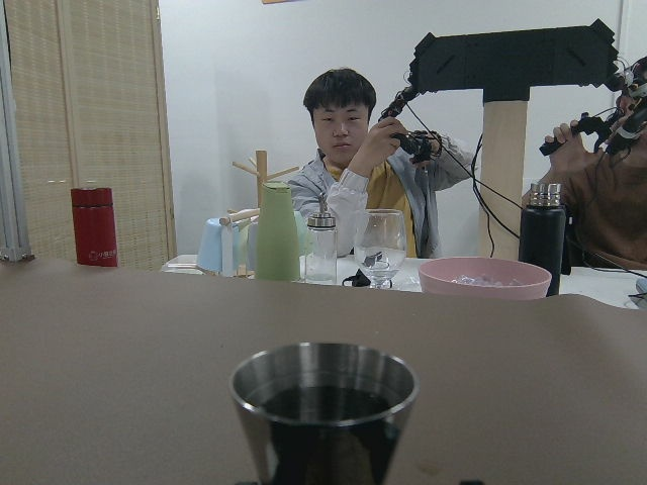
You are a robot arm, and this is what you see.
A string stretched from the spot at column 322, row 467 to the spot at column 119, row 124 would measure 1882 mm.
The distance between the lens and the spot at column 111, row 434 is 294 mm.
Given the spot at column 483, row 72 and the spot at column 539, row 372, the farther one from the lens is the spot at column 483, row 72.
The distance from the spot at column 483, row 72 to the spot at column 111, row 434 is 1065 mm.
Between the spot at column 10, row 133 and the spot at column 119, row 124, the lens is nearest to the spot at column 10, row 133.
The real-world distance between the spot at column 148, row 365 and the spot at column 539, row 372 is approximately 320 mm.
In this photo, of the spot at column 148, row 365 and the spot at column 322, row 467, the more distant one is the spot at column 148, row 365.
